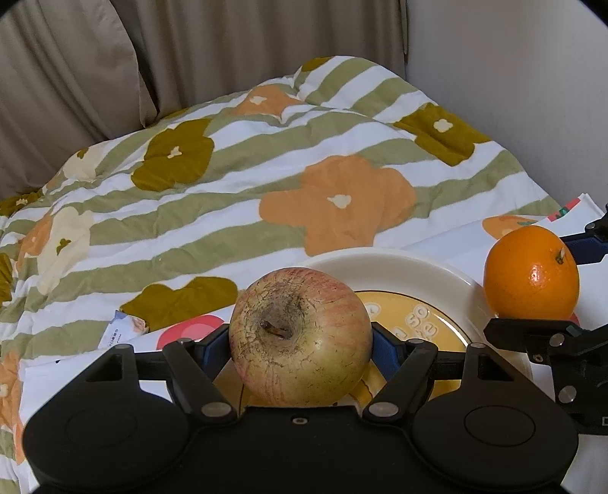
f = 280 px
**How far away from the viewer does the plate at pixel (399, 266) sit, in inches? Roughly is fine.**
Maybe 7 in.

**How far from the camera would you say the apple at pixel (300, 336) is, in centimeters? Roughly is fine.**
11 cm from the camera.

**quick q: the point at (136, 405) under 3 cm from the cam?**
nope

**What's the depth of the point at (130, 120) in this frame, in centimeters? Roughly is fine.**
Close to 78 cm.

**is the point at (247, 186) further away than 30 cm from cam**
yep

